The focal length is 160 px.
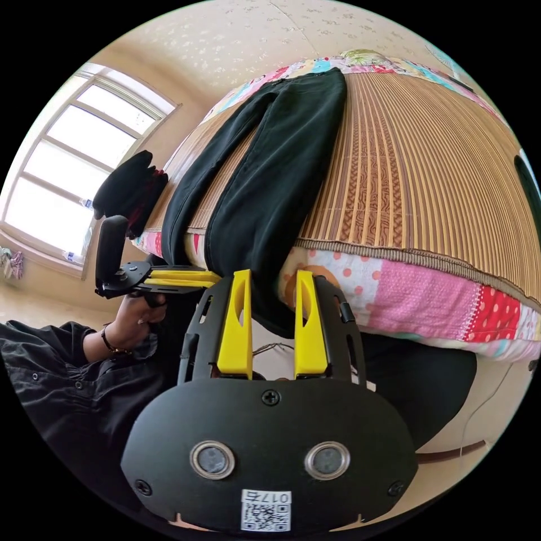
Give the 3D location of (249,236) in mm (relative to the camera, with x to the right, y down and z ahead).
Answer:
(-27, -51, 198)

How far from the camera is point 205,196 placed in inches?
11.64

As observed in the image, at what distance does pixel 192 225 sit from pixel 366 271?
12.18 inches

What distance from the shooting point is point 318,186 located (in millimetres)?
181

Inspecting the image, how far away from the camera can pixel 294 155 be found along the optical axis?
0.19 meters

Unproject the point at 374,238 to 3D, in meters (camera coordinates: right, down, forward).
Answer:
(0.103, -0.038, 0.133)

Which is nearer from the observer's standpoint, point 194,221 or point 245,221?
point 245,221

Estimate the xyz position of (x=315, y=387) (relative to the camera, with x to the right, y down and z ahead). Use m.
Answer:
(0.016, 0.040, 0.046)

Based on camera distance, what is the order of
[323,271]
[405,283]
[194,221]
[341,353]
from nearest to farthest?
[341,353], [405,283], [323,271], [194,221]

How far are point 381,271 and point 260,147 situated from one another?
0.28 metres

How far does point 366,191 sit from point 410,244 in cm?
8.2

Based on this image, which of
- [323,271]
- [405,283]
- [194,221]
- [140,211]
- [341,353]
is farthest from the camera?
[140,211]

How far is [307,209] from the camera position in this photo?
17.9cm

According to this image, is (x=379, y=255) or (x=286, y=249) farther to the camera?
(x=286, y=249)

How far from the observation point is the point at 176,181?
51.5cm

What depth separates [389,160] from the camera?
138mm

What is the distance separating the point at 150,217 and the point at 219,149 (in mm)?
487

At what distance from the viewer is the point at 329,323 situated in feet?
0.25

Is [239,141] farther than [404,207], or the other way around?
[239,141]

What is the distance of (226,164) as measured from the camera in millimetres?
304

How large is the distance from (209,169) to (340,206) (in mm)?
308

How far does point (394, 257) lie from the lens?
11.8cm

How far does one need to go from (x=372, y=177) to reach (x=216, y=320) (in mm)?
223
